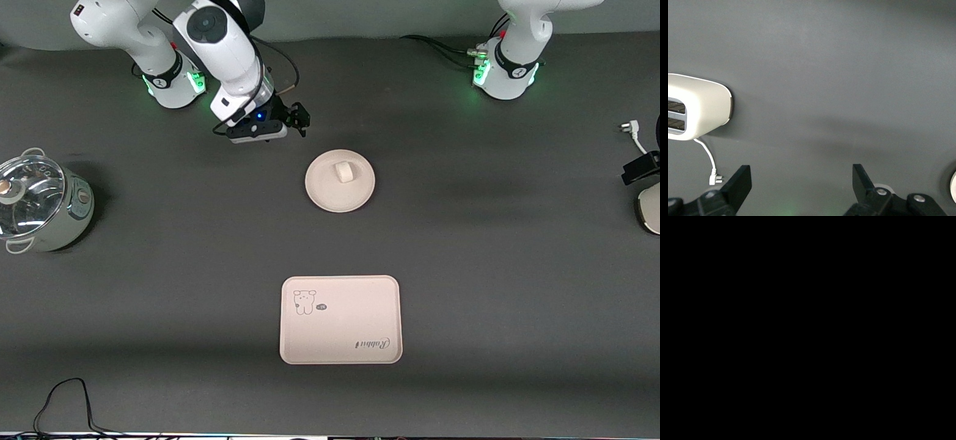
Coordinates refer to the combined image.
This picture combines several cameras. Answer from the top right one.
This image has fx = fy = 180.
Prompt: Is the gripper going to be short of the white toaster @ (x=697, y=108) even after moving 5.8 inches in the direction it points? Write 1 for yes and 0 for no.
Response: 1

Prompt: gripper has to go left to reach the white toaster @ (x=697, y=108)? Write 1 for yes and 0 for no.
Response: 1

